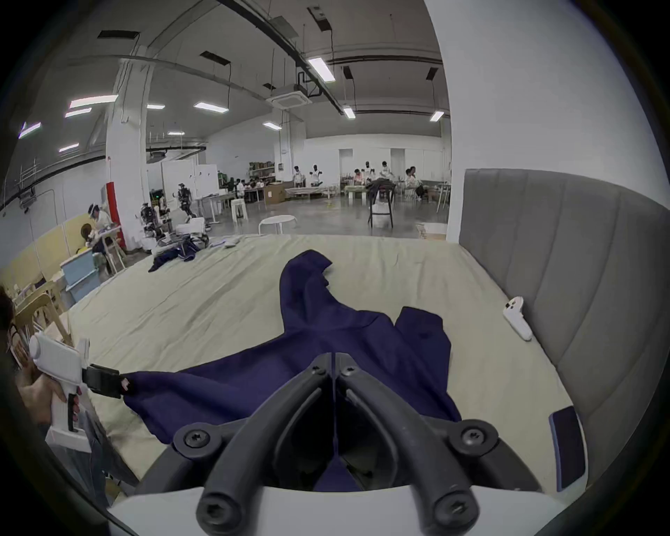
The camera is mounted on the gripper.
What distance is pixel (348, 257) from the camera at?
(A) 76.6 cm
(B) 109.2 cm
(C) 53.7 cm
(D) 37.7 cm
A
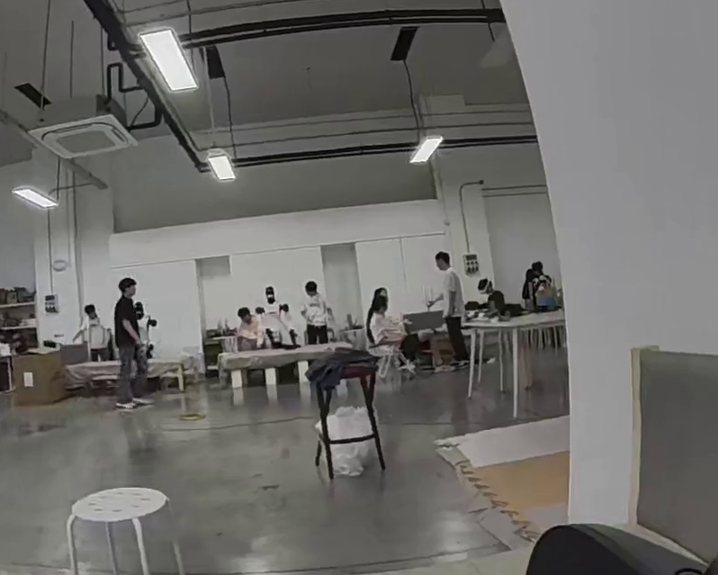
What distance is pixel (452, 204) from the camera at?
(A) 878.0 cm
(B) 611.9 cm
A
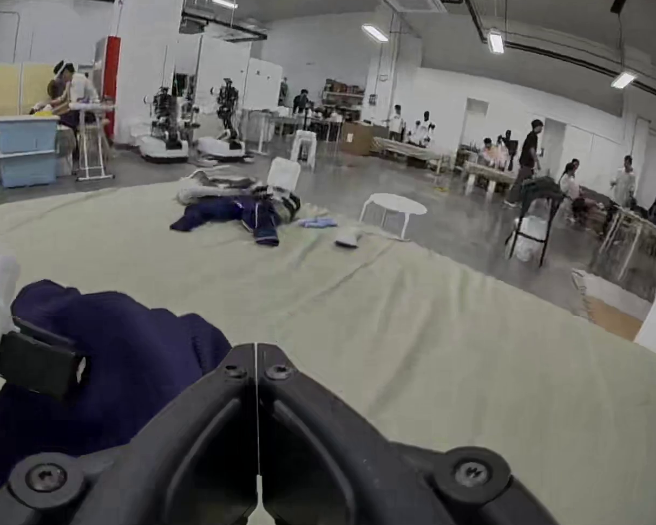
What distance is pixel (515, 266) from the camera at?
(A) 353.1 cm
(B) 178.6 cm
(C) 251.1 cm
C
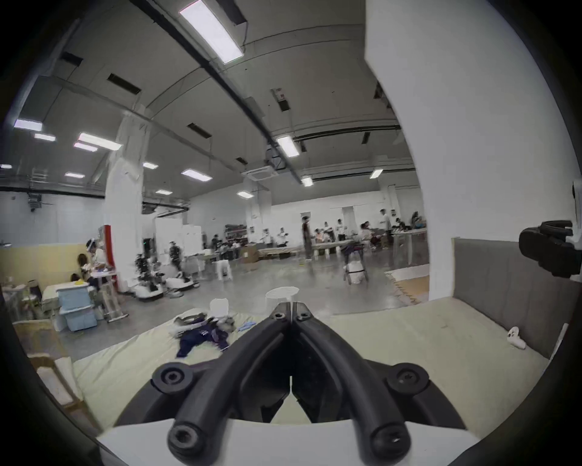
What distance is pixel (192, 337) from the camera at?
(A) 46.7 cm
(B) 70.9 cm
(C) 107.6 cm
B
